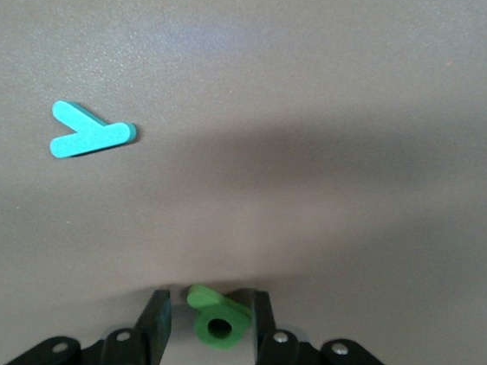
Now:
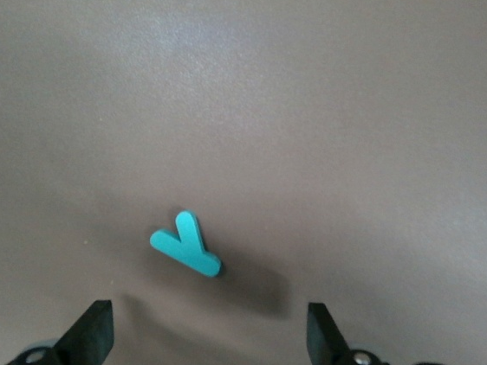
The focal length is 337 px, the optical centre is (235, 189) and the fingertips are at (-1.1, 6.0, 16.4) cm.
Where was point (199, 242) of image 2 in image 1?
[94, 120]
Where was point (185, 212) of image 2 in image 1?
[57, 103]
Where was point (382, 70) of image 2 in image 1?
out of view
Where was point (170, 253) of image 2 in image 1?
[77, 150]
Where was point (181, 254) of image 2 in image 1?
[87, 142]
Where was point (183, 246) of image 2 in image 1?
[83, 135]
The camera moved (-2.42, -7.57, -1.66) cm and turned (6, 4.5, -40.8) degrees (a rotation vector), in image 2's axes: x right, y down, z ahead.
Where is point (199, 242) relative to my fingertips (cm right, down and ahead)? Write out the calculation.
In image 1: (94, 120)
Lens distortion: small
With the camera's turn undone = (94, 120) rotated by (-6, -4.5, 40.8) degrees = (137, 68)
Shift in y = 68 - 242 = -174 px
Pixels from centre = 68 - 189 = -121 px
Depth = (focal length * move down - pixels from centre * move ahead) / shift = (337 * (-7.57) - (-121) * (-1.66)) / (-174) = (-2551.09 - 200.86) / (-174) = -2751.95 / (-174) = 15.8 cm
Right of the camera = (x - centre x) * depth / focal length = (199 - 235) * 15.8 / 337 = -1.7 cm
Down from the camera = (y - centre y) * depth / focal length = (242 - 189) * 15.8 / 337 = 2.5 cm
From the fingertips = (right, down, depth) - fingertips = (-1.7, 2.5, 15.8) - (-1.1, 6.0, 16.4) = (-0.6, -3.5, -0.6) cm
Between the fingers? no
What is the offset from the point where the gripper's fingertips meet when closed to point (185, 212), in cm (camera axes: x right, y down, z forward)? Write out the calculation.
In image 1: (57, 103)
Lens distortion: small
With the camera's turn undone = (57, 103) rotated by (-6, -4.5, 40.8) degrees = (121, 32)
Shift in y = 32 - 212 = -180 px
Pixels from centre = 32 - 189 = -157 px
Depth = (focal length * move down - pixels from centre * move ahead) / shift = (337 * (-7.57) - (-157) * (-1.66)) / (-180) = (-2551.09 - 260.62) / (-180) = -2811.71 / (-180) = 15.6 cm
Right of the camera = (x - centre x) * depth / focal length = (185 - 235) * 15.6 / 337 = -2.3 cm
Down from the camera = (y - centre y) * depth / focal length = (212 - 189) * 15.6 / 337 = 1.1 cm
From the fingertips = (right, down, depth) - fingertips = (-2.3, 1.1, 15.6) - (-1.1, 6.0, 16.4) = (-1.2, -4.9, -0.8) cm
Between the fingers? no
